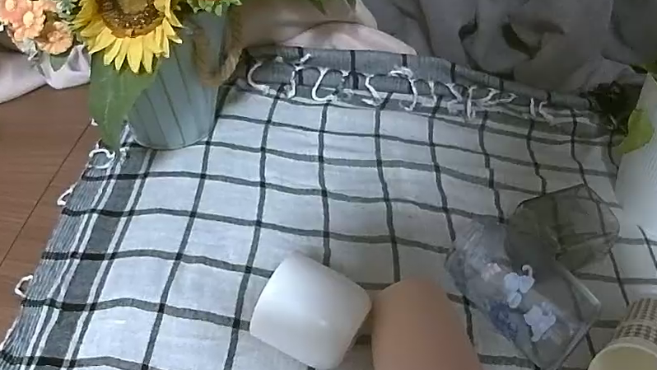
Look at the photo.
Operator: In standard pixel coordinates, does the sunflower vase have a smaller x-coordinate than the checked paper cup at (634, 367)?
a. no b. yes
Robot: b.
Operator: If a cover slid in from the right edge of the image, would the sunflower vase be hidden before or after the white cup at (309, 311)?
a. after b. before
Robot: a.
Operator: Scanning upward from the bottom edge of the image, which of the sunflower vase or the checked paper cup at (634, 367) do you hit first?
a. the sunflower vase b. the checked paper cup
Robot: b.
Operator: If the image were flipped left-to-right, on which side of the checked paper cup at (634, 367) would the white cup at (309, 311) be, right or left?
a. left b. right
Robot: b.
